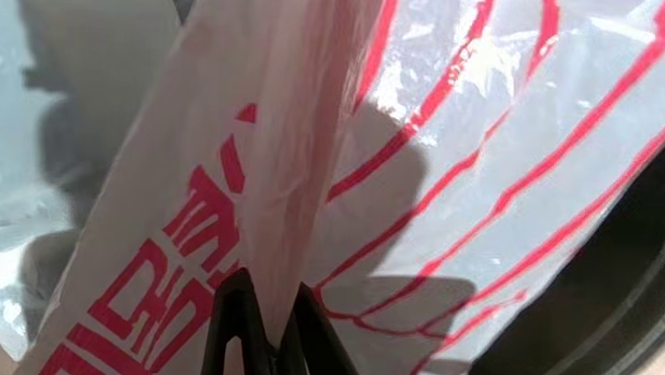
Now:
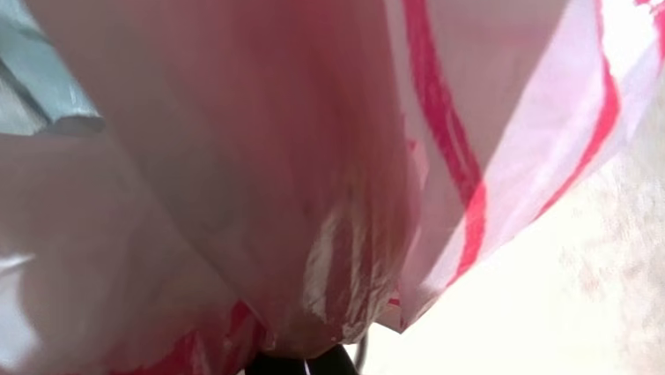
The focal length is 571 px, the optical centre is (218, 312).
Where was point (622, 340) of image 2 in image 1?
hidden
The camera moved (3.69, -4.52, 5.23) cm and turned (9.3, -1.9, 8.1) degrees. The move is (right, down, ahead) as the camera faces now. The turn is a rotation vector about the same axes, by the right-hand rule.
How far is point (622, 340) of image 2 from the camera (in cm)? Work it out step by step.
Match in image 1: hidden, so can't triangulate
Estimated depth ≈ 39.1 cm
